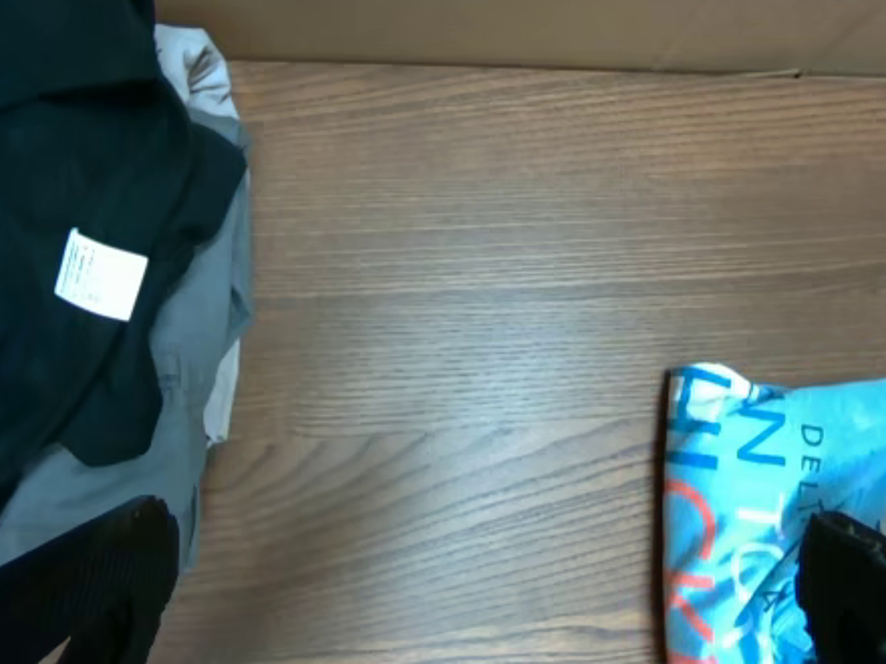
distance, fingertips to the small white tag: 0.22 m
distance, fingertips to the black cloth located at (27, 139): 0.26 m
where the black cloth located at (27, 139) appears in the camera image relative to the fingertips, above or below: above
